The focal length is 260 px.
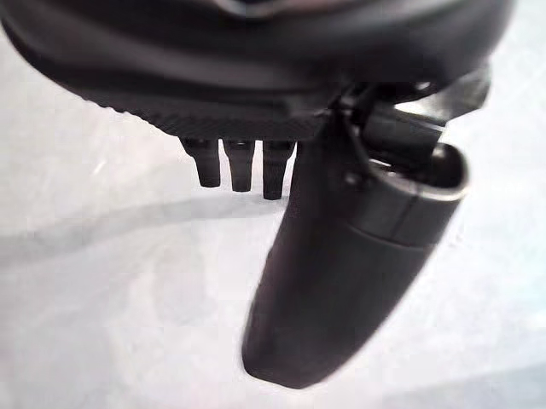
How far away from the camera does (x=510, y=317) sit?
156 millimetres

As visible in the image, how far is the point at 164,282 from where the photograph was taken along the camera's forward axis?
229 millimetres

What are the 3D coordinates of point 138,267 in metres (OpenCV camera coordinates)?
(-0.125, 0.049, 0.238)

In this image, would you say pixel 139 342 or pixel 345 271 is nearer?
pixel 345 271

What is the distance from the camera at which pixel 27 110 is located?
0.307 meters

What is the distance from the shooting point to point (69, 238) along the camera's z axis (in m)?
0.267

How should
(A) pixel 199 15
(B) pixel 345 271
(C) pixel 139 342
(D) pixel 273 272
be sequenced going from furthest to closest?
(C) pixel 139 342
(D) pixel 273 272
(B) pixel 345 271
(A) pixel 199 15

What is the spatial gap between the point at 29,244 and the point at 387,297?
0.370 metres

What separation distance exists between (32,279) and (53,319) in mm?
52

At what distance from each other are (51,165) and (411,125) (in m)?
0.364

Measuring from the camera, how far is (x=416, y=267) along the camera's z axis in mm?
61

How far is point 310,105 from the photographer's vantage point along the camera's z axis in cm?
4.9

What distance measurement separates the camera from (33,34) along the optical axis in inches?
1.63

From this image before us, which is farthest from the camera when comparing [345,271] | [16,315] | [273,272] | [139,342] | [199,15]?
[16,315]

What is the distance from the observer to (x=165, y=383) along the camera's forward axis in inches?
8.55

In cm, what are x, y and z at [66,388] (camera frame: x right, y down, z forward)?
(-20.4, 17.3, 25.0)

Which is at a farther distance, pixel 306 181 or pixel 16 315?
pixel 16 315

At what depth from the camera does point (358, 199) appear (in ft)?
0.168

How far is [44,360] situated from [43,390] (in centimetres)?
3.1

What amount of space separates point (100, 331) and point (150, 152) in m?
0.177

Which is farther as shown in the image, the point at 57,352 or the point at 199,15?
the point at 57,352

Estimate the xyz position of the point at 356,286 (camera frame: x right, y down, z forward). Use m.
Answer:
(0.020, 0.018, 0.063)

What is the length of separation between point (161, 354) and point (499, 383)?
0.243 m
